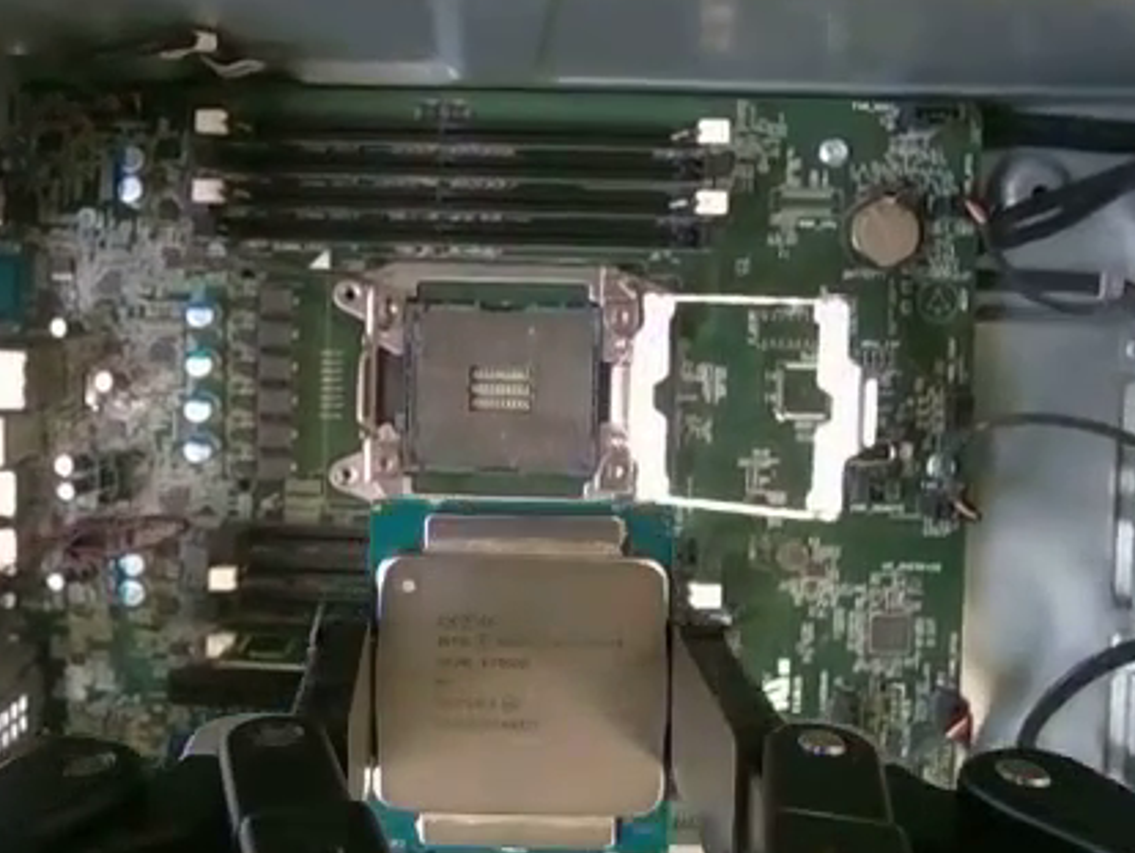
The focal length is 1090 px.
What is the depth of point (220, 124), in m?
0.317
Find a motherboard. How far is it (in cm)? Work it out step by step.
Location: (311, 305)
Opposite edges: (49, 414), (956, 436)
Apparent size = sqrt((956 - 49)^2 + (436 - 414)^2) = 907 px
Actual size: about 27.8 cm
Distance = focal length * actual size / apparent size = 1090 * 27.8 / 907 = 33.4 cm
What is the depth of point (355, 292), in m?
0.334
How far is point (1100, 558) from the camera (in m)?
0.343
